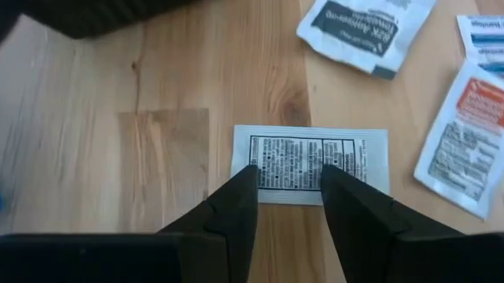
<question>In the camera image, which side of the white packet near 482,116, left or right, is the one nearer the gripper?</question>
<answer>left</answer>
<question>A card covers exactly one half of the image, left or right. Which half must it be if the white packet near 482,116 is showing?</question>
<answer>left</answer>
